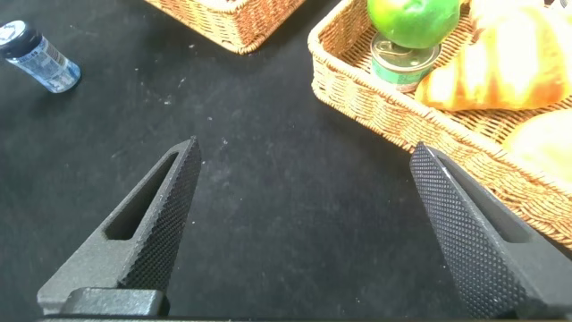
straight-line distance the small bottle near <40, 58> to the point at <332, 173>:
37.3 centimetres
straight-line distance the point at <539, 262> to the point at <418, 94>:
24.4 centimetres
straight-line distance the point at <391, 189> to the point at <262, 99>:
17.1 centimetres
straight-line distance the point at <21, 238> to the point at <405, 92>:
43.4 centimetres
